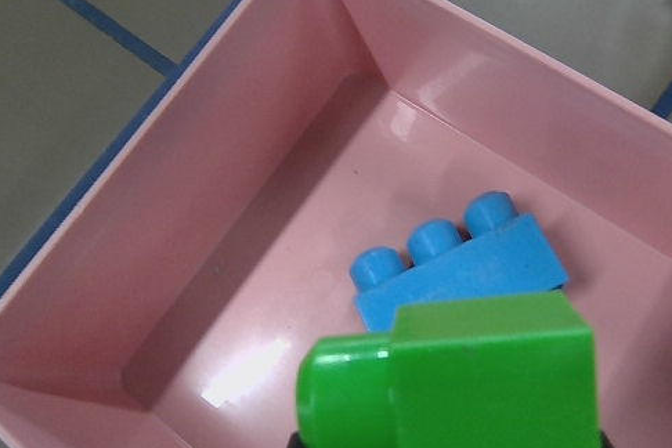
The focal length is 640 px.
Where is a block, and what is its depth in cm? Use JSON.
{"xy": [508, 257], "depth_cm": 30.4}
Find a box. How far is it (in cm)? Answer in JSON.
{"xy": [350, 107], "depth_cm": 37.2}
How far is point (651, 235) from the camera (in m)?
0.320
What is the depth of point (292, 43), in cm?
31.8
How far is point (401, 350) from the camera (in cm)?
12.7
